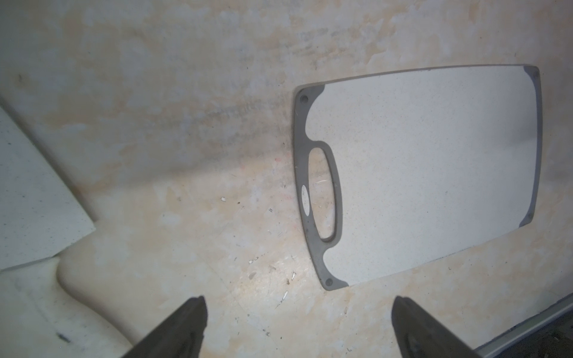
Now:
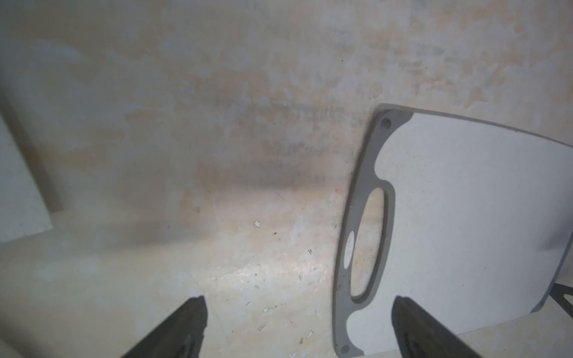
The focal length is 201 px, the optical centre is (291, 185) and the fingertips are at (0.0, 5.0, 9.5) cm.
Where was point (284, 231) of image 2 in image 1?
[245, 199]
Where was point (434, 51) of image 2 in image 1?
[319, 32]
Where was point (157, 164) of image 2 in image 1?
[145, 176]
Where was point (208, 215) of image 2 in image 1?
[187, 201]
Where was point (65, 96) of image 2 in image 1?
[84, 152]
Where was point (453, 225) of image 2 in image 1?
[398, 161]
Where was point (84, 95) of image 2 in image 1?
[93, 148]
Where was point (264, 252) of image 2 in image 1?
[235, 218]
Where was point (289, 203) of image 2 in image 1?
[242, 178]
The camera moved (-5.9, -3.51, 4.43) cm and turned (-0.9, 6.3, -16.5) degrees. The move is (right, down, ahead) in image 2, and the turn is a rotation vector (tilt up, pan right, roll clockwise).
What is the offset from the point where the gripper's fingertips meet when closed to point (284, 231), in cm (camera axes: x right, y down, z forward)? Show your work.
Match in image 1: (245, 199)
Lens distortion: small
Without the rotation = (245, 199) rotated by (0.9, -6.3, 16.5) degrees = (220, 179)
Shift in x = 220 − 284 = -64 px
Pixels from centre = 220 − 291 = -71 px
Depth = (focal length × move right − pixels from centre × move ahead) / shift = (201 × (-5.9) − (-71) × 4.43) / (-64) = (-1185.9 − (-314.53)) / (-64) = -871.37 / (-64) = 13.6 cm
Right of the camera ≈ -0.4 cm
Down from the camera ≈ 2.9 cm
From the fingertips = (right, down, depth) − fingertips = (-0.4, 2.9, 13.6) − (0.0, 5.0, 9.5) = (-0.4, -2.1, 4.1) cm
Between the fingers? no
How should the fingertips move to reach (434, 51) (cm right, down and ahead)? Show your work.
Match in image 1: (319, 32)
Lens distortion: small
Without the rotation = (319, 32) rotated by (0.9, -6.3, 16.5) degrees = (339, 41)
Shift in x = 339 − 434 = -95 px
Pixels from centre = 339 − 291 = 48 px
Depth = (focal length × move right − pixels from centre × move ahead) / shift = (201 × (-5.9) − 48 × 4.43) / (-95) = (-1185.9 − 212.64) / (-95) = -1398.54 / (-95) = 14.7 cm
Right of the camera ≈ 10.5 cm
Down from the camera ≈ -9.2 cm
From the fingertips = (right, down, depth) − fingertips = (10.5, -9.2, 14.7) − (0.0, 5.0, 9.5) = (10.5, -14.2, 5.2) cm
Between the fingers? no
